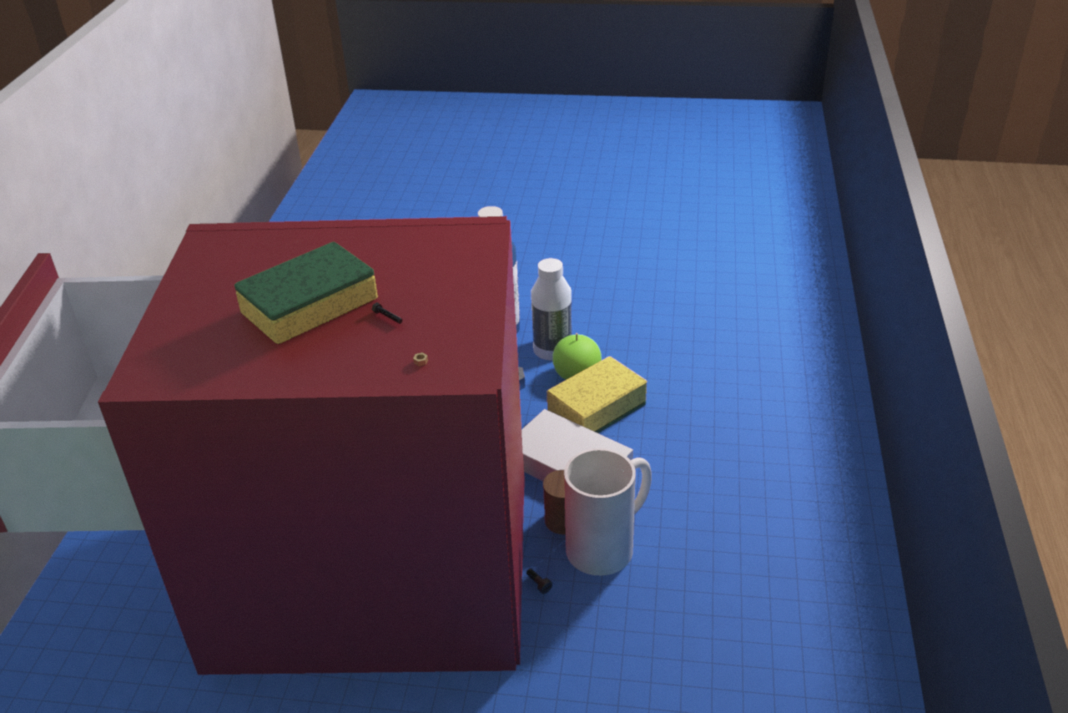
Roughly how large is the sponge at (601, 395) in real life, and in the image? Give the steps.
Real size ≈ 10.7 cm
Edge pixels: (563, 417), (638, 375)
Apparent size = √((638 - 563)² + (417 - 375)²) = 86 px
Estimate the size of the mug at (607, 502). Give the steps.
Real size ≈ 12.7 cm
Edge pixels: (607, 449), (607, 574)
Apparent size = 574 - 449 = 125 px
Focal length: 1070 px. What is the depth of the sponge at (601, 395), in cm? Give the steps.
Distance from the camera = focal length · real size / apparent size = 1070 · 10.7 / 86 = 133.1 cm
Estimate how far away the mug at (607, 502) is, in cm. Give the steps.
Distance from the camera = focal length · real size / apparent size = 1070 · 12.7 / 125 = 108.7 cm
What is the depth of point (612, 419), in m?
1.262
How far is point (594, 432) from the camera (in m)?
1.220
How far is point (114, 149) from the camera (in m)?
1.483
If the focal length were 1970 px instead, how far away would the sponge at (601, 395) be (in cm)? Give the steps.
Distance from the camera = focal length · real size / apparent size = 1970 · 10.7 / 86 = 245.1 cm
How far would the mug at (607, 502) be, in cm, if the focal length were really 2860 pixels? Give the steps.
Distance from the camera = focal length · real size / apparent size = 2860 · 12.7 / 125 = 290.6 cm
